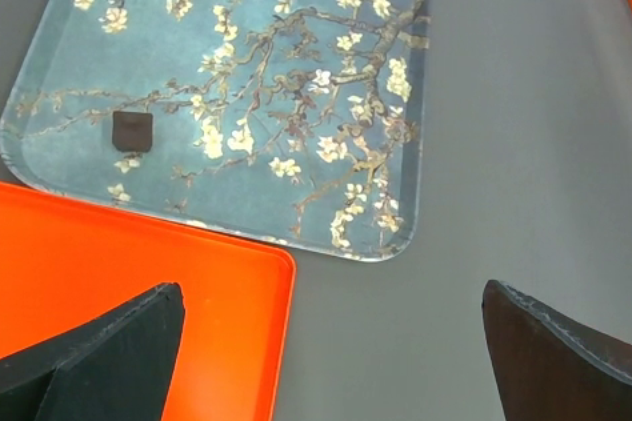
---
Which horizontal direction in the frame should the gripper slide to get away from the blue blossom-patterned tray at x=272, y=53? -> right
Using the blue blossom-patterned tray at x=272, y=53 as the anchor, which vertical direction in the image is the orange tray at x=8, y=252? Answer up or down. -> down
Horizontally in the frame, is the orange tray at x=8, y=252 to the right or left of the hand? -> left
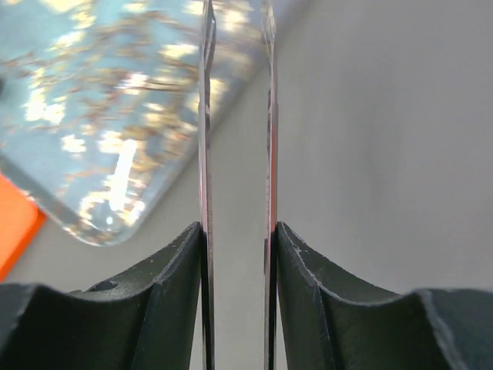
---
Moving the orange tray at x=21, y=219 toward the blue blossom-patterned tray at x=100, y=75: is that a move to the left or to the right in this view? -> right
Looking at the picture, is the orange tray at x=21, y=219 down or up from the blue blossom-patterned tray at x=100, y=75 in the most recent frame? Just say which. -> down
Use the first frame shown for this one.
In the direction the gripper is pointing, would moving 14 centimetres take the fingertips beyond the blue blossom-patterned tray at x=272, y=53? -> no
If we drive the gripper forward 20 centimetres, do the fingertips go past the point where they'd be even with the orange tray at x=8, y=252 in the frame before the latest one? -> yes
